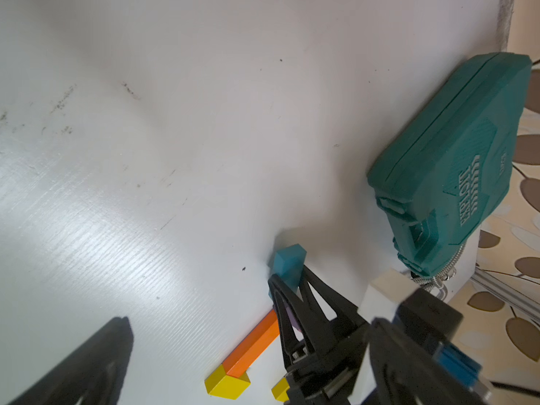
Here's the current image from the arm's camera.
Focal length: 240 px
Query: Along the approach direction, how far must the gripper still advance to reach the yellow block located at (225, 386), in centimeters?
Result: 10.3 centimeters.
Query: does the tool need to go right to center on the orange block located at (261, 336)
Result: Yes.
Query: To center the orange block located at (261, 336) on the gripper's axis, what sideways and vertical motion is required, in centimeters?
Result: Right: 1.4 centimeters; down: 19.0 centimeters.
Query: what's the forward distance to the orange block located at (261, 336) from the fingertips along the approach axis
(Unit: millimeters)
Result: 126 millimeters.
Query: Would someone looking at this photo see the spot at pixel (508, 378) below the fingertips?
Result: Yes.
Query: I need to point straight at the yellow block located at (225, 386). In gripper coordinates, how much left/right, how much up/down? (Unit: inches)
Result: Left: 1.2 inches; down: 9.7 inches.
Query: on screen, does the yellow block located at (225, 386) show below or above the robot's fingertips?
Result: Below.
